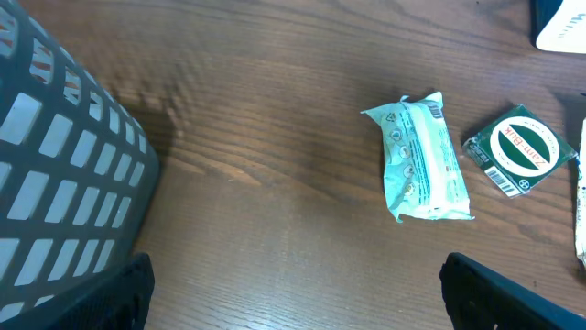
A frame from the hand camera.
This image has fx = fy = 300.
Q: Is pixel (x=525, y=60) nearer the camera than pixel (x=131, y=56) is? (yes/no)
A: Yes.
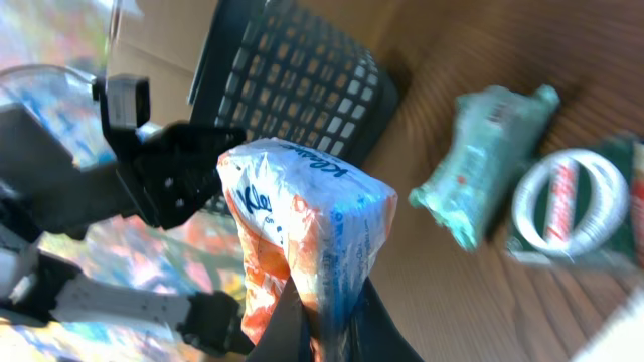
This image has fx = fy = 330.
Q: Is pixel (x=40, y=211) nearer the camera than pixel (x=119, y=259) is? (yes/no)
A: Yes.
